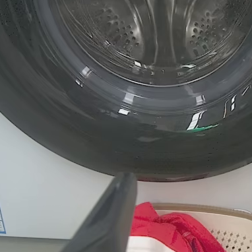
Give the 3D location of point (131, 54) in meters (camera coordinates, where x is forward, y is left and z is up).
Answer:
(0.463, -0.010, 0.098)

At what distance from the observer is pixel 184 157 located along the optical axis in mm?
470

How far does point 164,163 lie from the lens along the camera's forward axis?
478 mm

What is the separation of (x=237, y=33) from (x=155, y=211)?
323mm

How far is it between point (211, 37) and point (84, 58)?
0.175 meters

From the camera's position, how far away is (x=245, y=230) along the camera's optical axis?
538mm

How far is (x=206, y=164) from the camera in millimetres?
466

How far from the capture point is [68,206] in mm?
570

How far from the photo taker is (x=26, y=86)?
44.7 cm

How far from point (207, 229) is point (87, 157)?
254 millimetres

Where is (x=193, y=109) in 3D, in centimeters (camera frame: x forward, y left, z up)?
(46.8, -10.0, 2.5)

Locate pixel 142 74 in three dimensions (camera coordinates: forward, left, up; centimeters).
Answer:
(47.2, -2.5, 7.4)

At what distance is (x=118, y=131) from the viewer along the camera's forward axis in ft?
1.556

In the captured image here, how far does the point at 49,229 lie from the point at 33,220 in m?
0.032

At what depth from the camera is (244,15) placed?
41.0 centimetres

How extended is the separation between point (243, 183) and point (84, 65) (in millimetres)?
308

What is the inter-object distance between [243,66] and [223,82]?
0.113 feet

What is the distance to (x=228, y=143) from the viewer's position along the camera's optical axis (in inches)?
17.73
